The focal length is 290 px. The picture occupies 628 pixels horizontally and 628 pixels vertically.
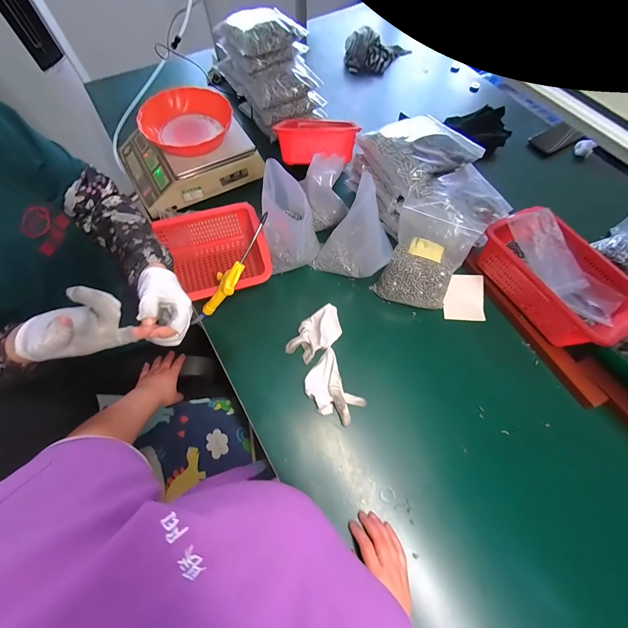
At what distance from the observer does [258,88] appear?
2.705 ft

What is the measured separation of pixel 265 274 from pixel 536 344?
597 mm

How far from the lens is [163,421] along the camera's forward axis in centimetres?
80.9

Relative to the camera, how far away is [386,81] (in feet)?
3.507

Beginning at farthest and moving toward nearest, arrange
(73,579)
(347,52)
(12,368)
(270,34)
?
1. (347,52)
2. (270,34)
3. (12,368)
4. (73,579)

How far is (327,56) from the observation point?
1.054 metres

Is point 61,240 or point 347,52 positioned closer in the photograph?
point 61,240

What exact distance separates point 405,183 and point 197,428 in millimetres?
809

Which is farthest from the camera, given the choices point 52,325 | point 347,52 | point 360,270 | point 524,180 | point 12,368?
point 347,52

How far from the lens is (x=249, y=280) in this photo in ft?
1.961

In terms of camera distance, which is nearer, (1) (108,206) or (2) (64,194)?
(2) (64,194)

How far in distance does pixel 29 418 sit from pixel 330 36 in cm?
148.1

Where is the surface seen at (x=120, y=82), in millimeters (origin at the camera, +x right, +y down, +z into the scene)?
(-638, -764, 955)

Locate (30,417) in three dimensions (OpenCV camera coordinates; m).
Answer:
(-0.605, 0.220, 0.617)

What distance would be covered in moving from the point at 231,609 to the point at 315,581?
0.239 feet

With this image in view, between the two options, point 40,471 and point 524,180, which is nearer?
point 40,471

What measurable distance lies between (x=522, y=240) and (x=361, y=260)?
13.92 inches

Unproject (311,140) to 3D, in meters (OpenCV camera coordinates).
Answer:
(-0.006, -0.398, 0.663)

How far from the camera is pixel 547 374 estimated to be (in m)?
0.614

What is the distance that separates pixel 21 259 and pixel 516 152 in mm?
1215

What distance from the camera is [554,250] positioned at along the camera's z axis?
61.7 cm

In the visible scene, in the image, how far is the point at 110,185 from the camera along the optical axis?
1.580ft

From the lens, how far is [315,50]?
104.7 centimetres
